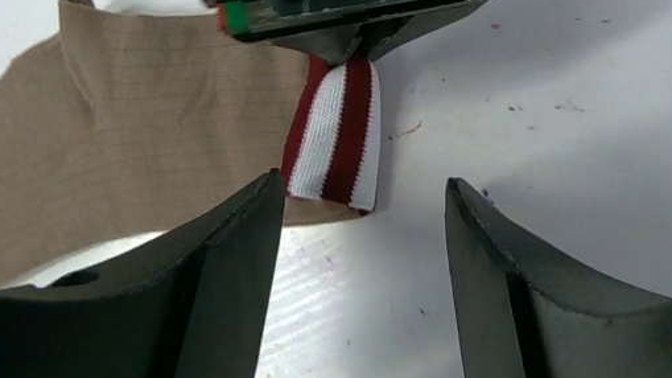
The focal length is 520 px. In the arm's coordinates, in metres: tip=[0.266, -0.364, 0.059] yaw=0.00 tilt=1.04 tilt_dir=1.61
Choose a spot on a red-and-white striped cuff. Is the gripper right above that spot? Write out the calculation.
Red-and-white striped cuff: pixel (330, 156)
Where the gripper would land: (373, 191)
Gap right in the picture ≈ -0.014 m
Gap up in the picture ≈ 0.011 m
Picture right, in the arm's axes = (cos(yaw), sin(yaw)) = (cos(0.00), sin(0.00)) = (1.000, 0.000)
Picture up, in the arm's axes = (-sin(yaw), cos(yaw)) = (0.000, 1.000)
Move = gap right × picture right + gap up × picture up = -0.014 × (1.000, 0.000) + 0.011 × (0.000, 1.000) = (-0.014, 0.011) m
Target = tip + move = (0.266, -0.364) + (-0.014, 0.011) = (0.252, -0.353) m
Distance to move = √((-0.014)² + 0.011²) = 0.018 m
Lined up (within 0.02 m)? 0.018 < 0.02, so yes
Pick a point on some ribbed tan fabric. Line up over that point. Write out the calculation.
Ribbed tan fabric: pixel (128, 122)
Where the gripper would land: (373, 191)
Gap right in the picture ≈ -0.103 m
Gap up in the picture ≈ 0.028 m
Picture right, in the arm's axes = (cos(yaw), sin(yaw)) = (cos(0.00), sin(0.00)) = (1.000, 0.000)
Picture up, in the arm's axes = (-sin(yaw), cos(yaw)) = (0.000, 1.000)
Move = gap right × picture right + gap up × picture up = -0.103 × (1.000, 0.000) + 0.028 × (0.000, 1.000) = (-0.103, 0.028) m
Target = tip + move = (0.266, -0.364) + (-0.103, 0.028) = (0.163, -0.336) m
Distance to move = √((-0.103)² + 0.028²) = 0.107 m
Lined up to begin with (within 0.02 m)? 0.107 ≥ 0.02, so no
